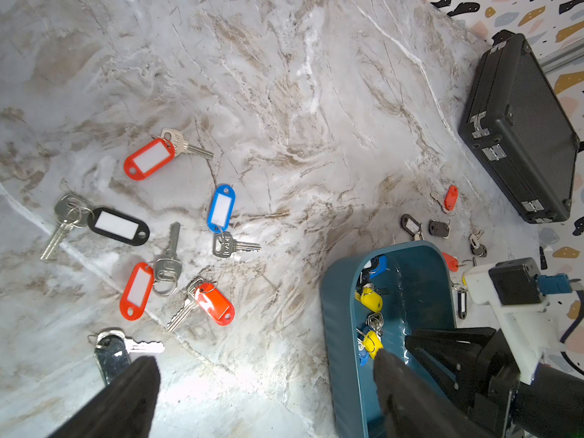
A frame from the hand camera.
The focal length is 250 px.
> After going 20 centimetres forward, am I still short of the black-tagged key at (114, 224)?
no
> Robot, is the blue tag at (223, 198) under 25 centimetres from your finger tips?
yes
> image from the wrist: is it up or down to get on the red-tagged key at (155, 156)
Answer in a sentence.
Shift up.
> Estimate how far the black-tagged key at (114, 224) sits to the left or right of the gripper tips. Measure in centimeters. A rough figure will do. Tell me briefly.
Best guess: 13 centimetres left.
> Side offset from my fingertips to the red-tagged key at (155, 156) in centimeters? A rough figure will do. Tell me briefly.
Roughly 10 centimetres left.
